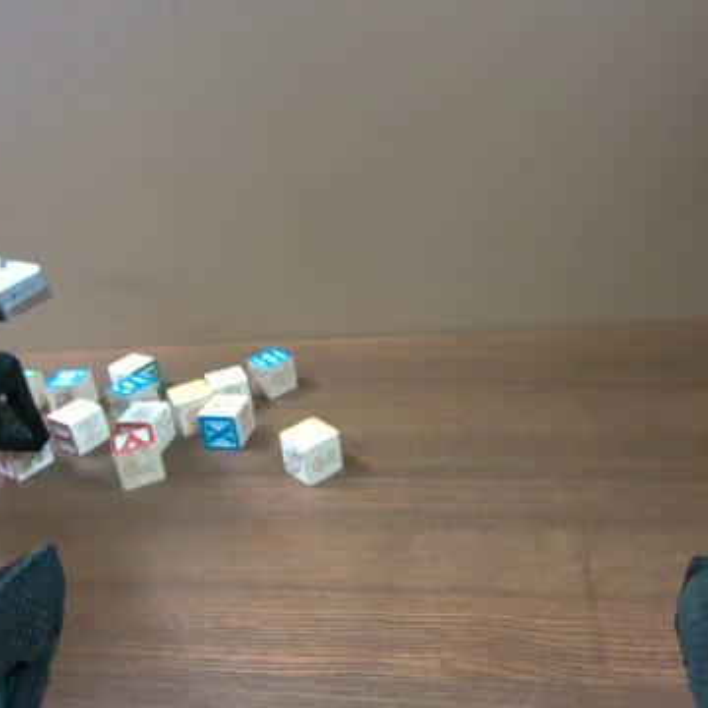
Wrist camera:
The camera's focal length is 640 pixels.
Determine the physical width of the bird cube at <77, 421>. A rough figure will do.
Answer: 0.04 metres
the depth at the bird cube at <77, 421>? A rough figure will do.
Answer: 0.47 metres
